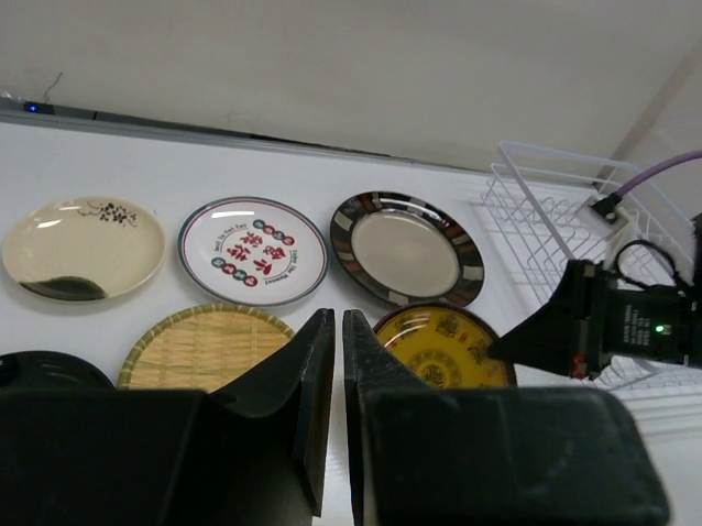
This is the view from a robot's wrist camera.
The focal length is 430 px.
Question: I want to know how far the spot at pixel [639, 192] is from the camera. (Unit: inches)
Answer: 34.8 in or so.

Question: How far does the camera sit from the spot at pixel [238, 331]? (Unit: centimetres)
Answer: It's about 43.8 cm away.

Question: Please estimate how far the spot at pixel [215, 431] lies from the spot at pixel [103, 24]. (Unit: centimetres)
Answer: Roughly 66.7 cm.

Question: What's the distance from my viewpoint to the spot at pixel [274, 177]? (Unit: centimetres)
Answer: Approximately 64.1 cm.

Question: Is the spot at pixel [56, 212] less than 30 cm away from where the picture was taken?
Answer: no

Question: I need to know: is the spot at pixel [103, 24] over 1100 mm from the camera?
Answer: no

